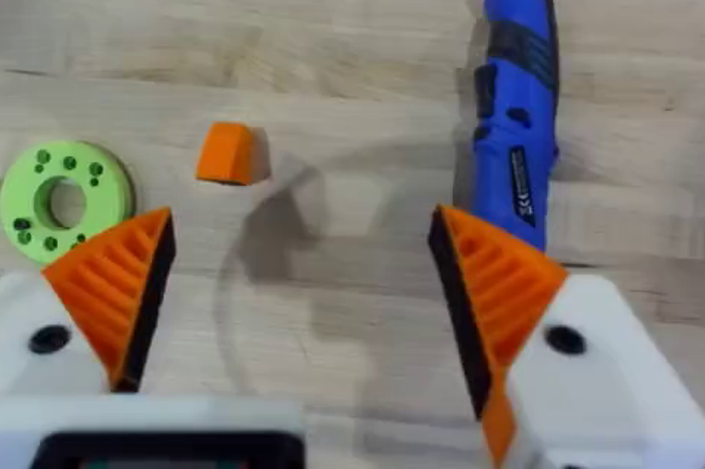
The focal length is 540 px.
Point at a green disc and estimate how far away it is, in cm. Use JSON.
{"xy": [56, 161], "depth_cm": 37.4}
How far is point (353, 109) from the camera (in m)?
0.39
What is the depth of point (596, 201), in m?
0.38
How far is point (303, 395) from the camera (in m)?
0.39
